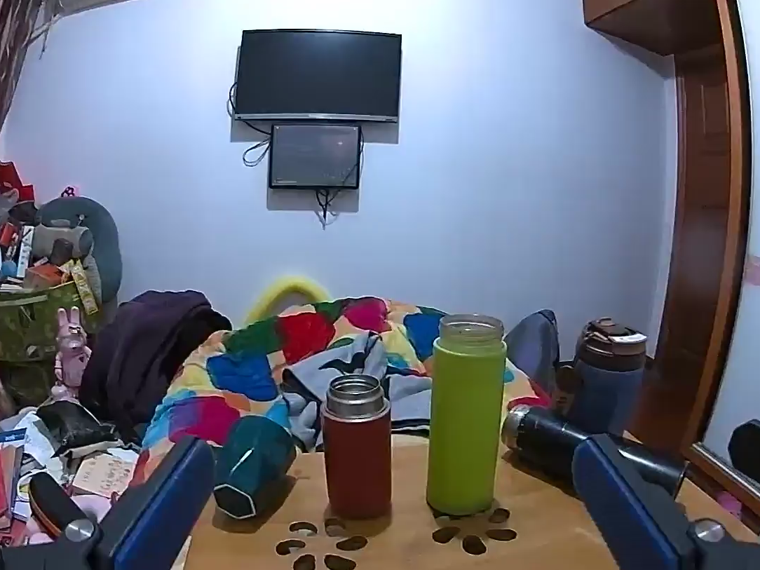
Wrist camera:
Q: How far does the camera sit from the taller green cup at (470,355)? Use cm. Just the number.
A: 34.0
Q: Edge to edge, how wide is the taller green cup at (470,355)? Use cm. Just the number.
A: 6.2
